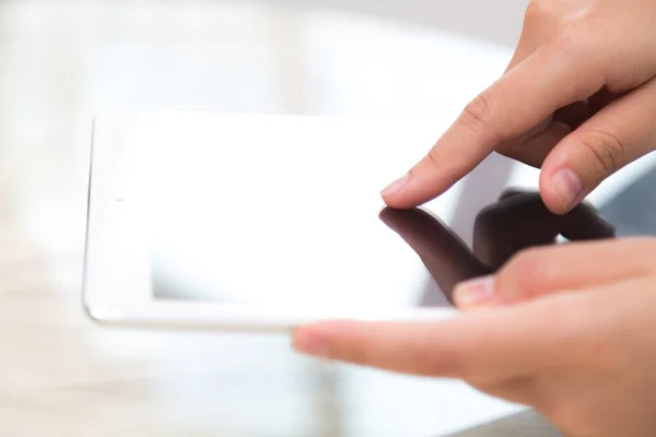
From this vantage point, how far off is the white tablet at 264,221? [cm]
41.7 centimetres
